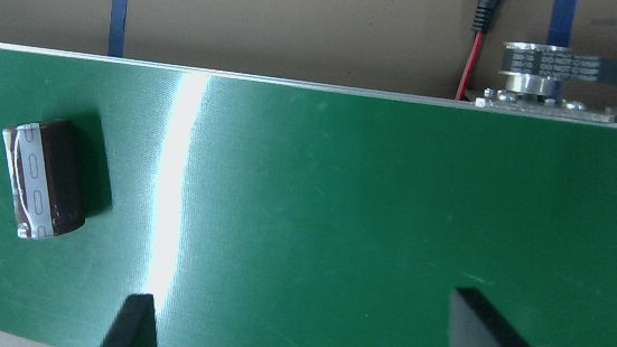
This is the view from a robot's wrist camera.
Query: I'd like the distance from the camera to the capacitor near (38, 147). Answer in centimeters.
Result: 23.8 centimeters
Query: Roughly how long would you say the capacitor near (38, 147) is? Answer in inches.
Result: 2.1 inches
